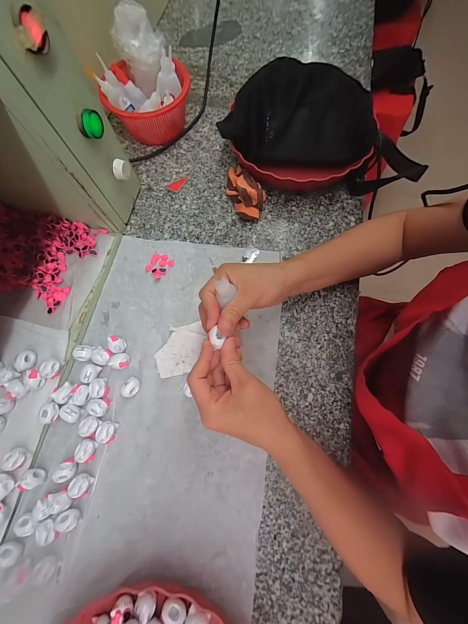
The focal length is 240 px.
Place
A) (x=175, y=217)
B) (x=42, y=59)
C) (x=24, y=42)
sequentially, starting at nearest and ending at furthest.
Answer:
(x=24, y=42), (x=42, y=59), (x=175, y=217)

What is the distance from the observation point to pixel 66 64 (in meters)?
0.250

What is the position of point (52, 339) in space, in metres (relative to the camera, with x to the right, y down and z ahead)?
(-0.253, 0.039, 0.337)

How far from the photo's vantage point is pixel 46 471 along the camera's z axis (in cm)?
31.1

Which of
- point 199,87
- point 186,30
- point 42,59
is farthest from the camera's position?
point 186,30

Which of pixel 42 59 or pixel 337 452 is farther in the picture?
pixel 337 452

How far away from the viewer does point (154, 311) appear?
36.8cm

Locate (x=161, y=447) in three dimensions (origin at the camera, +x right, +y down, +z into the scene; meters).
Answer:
(-0.095, 0.177, 0.314)

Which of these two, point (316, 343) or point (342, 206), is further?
point (342, 206)

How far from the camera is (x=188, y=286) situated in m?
0.377

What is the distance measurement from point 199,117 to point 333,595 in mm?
761

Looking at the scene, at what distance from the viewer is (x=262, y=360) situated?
344 mm

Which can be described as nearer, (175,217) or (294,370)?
(294,370)

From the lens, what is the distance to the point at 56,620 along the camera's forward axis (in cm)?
26.9

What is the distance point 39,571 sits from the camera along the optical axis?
0.881 feet

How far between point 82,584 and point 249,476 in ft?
0.730

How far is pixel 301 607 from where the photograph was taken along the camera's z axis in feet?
0.881

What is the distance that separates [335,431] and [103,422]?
0.304 meters

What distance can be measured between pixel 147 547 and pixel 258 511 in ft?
0.452

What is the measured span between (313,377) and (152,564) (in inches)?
11.52

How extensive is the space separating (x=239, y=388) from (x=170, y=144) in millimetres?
479

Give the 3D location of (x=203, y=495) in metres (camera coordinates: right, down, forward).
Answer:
(-0.038, 0.226, 0.297)

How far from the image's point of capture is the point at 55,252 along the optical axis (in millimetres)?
372
